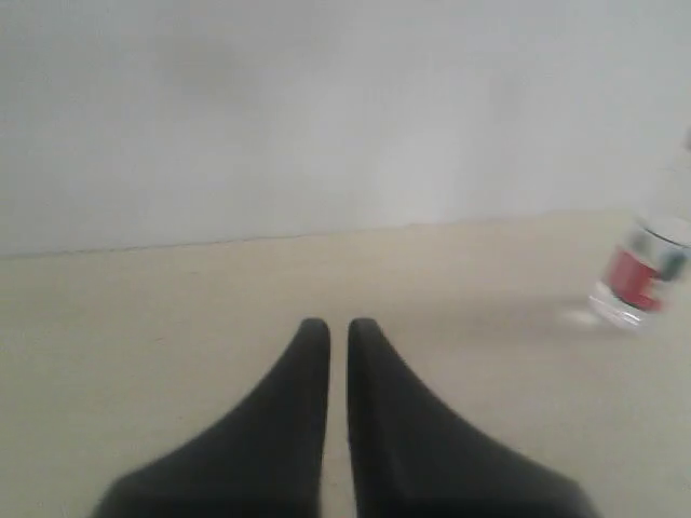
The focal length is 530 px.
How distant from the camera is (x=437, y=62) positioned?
525 millimetres

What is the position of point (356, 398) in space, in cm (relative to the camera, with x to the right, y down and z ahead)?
(0.2, 2.6, 8.5)

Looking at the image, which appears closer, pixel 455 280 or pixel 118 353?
pixel 118 353

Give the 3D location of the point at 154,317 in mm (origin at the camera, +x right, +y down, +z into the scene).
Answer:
(-180, 80, 511)

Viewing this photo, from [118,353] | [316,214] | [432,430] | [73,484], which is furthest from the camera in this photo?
[316,214]

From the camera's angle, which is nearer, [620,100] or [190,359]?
[190,359]

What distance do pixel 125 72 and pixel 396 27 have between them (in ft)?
0.785

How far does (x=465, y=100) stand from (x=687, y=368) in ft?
1.220

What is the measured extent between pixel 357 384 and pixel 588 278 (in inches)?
26.21

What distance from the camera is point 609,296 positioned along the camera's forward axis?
0.613 metres

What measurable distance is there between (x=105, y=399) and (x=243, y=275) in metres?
0.191

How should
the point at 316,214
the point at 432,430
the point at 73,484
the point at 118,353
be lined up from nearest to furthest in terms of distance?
the point at 432,430, the point at 73,484, the point at 118,353, the point at 316,214

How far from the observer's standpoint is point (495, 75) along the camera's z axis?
1.823 feet

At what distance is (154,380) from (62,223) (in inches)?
7.48

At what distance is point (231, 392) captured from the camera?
0.455 meters

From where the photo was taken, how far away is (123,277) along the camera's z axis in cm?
54.8

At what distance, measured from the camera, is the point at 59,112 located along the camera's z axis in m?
0.447

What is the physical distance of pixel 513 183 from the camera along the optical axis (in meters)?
0.669

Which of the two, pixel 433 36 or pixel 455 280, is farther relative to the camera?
pixel 455 280

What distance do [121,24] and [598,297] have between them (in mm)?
574

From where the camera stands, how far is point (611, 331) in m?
0.604

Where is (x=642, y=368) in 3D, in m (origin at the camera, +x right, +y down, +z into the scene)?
(0.315, 0.141, 0.564)

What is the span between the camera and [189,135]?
1.627ft
